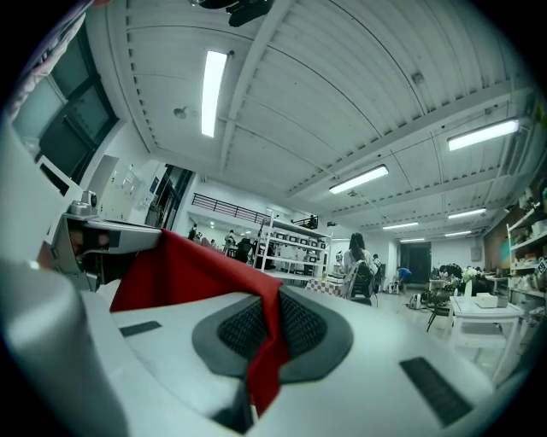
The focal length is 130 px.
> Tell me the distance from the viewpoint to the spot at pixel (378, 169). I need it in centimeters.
162.8 cm
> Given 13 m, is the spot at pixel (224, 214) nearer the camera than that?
Yes
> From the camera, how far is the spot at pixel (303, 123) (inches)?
63.6 in
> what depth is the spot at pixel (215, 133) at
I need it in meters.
1.951 m
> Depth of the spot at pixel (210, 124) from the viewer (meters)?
1.382 m
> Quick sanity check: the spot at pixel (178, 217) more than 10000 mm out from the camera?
No
